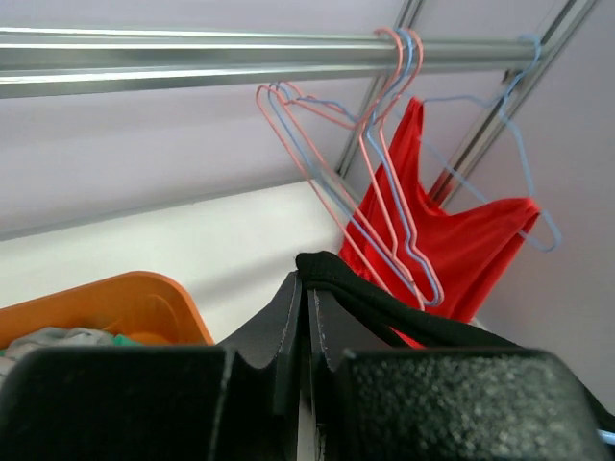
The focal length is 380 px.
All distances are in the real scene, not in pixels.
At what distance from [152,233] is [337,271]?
27.56 inches

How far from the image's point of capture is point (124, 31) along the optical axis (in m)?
0.226

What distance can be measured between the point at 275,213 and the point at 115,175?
1.125ft

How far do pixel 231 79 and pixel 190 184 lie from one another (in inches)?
23.05

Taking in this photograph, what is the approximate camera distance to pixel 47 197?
26.13 inches

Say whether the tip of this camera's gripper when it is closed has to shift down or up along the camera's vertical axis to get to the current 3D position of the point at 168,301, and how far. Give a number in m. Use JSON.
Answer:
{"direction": "down", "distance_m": 0.072}

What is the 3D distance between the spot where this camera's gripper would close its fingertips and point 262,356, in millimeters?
80

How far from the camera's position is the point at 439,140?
0.752m

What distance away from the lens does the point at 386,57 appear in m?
0.350

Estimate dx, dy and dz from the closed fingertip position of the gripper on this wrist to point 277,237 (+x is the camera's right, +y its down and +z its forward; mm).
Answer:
(-71, -14, 688)

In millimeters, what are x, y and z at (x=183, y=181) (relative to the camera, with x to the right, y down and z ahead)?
(-274, -117, 811)

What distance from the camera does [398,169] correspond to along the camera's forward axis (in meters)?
0.723

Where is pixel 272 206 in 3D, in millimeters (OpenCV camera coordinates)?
(-90, -73, 903)

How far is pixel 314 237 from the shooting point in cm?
87.0

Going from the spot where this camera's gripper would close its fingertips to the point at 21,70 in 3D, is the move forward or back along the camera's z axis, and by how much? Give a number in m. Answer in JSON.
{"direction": "forward", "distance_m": 0.058}

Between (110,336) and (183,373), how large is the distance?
58.1 centimetres

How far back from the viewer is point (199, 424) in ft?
0.098

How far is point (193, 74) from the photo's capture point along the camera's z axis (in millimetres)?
260

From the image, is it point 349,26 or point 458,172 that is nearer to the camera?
point 458,172

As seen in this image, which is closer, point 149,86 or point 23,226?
point 149,86

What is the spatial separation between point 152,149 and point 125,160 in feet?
0.173

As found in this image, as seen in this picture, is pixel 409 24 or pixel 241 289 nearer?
pixel 241 289

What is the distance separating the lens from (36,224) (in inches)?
27.19

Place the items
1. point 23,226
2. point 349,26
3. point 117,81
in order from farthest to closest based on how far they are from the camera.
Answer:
point 349,26, point 23,226, point 117,81

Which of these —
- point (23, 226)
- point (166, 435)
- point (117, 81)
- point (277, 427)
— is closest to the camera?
point (166, 435)

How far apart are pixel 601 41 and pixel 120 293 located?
726 mm

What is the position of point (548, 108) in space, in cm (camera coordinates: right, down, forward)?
(37.0, -19.9, 57.9)
